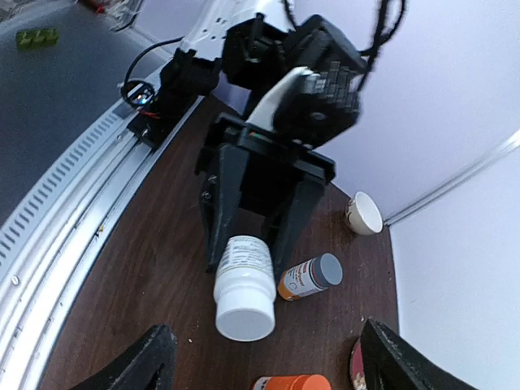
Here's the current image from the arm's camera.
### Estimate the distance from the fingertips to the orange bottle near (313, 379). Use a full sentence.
The straight-line distance between the gripper tips and the orange bottle near (313, 379) is 25.6cm.

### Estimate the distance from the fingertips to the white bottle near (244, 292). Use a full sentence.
The straight-line distance between the gripper tips and the white bottle near (244, 292) is 3.5cm.

